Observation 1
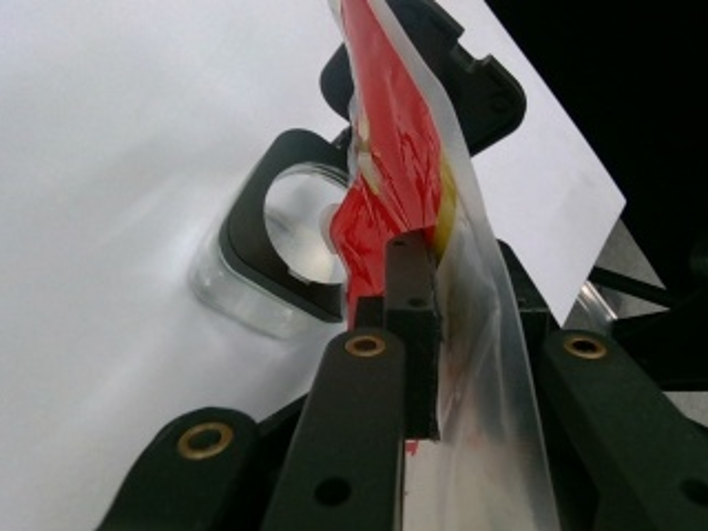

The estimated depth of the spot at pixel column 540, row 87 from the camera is 46 cm.
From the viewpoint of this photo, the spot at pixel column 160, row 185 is 27 cm away.
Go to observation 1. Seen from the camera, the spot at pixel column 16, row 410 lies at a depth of 22 cm.
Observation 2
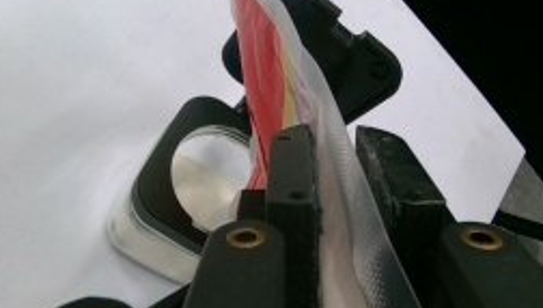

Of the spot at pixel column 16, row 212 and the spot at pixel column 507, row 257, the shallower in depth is the spot at pixel column 507, row 257.
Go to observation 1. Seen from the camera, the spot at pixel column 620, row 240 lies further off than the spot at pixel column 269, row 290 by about 125 cm.
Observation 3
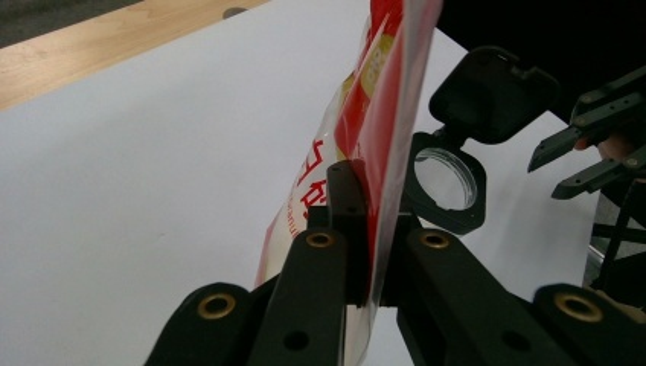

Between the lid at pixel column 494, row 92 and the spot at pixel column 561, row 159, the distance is 30 cm.
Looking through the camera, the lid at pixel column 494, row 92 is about 24 cm away.
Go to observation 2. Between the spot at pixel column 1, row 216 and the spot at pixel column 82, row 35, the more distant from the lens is the spot at pixel column 82, row 35.
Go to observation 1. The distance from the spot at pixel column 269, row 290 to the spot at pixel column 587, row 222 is 35 cm.
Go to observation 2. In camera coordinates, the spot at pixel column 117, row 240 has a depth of 26 cm.
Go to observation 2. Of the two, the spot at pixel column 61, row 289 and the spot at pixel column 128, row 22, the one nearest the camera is the spot at pixel column 61, row 289.
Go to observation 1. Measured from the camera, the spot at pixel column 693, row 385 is 46 cm away.
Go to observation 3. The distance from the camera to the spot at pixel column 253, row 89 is 35 cm.
